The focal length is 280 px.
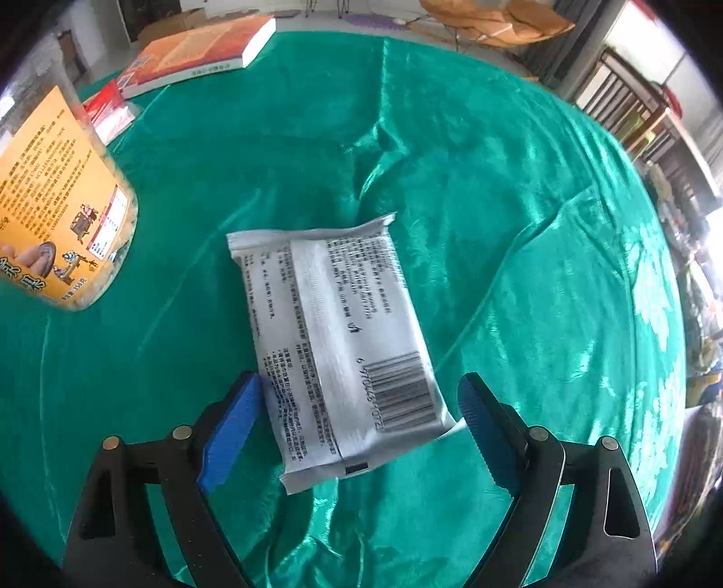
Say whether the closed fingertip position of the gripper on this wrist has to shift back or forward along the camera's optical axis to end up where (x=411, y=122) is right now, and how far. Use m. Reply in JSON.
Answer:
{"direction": "forward", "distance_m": 0.039}

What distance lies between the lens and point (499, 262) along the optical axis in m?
0.138

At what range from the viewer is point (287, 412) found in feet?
0.324

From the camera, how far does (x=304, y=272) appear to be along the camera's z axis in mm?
118

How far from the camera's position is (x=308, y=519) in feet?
0.294

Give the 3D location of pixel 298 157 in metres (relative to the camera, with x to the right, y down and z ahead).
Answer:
(-0.034, -0.081, 0.147)

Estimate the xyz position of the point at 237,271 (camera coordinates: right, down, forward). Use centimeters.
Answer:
(-5.5, -1.2, 12.2)

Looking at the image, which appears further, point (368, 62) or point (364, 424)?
point (368, 62)

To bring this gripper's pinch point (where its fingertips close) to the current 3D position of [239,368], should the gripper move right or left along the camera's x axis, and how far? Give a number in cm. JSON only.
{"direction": "left", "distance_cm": 5.0}

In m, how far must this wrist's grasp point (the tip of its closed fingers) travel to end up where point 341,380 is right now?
0.026

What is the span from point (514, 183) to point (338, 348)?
0.163 metres

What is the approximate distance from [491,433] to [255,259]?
115 mm

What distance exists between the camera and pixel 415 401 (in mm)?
107

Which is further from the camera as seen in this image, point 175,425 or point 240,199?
point 240,199

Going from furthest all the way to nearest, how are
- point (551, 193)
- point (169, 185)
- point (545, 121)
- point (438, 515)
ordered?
point (545, 121), point (551, 193), point (169, 185), point (438, 515)

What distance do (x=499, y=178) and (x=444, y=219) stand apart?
0.066 meters

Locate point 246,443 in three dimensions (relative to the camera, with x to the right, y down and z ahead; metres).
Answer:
(-0.046, 0.061, 0.098)

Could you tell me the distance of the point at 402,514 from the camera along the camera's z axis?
94 millimetres

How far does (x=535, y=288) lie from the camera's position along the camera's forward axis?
136mm

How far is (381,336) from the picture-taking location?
0.375 feet

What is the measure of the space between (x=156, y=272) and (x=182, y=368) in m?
0.053

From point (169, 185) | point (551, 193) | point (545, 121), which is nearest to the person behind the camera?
point (169, 185)

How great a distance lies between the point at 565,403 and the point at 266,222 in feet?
0.625

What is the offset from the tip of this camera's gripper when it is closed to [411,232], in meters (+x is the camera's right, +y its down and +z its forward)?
(0.027, -0.069, 0.008)

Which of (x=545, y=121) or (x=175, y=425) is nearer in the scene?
(x=175, y=425)

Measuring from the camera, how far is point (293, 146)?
0.490ft

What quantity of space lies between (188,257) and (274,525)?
13.3cm
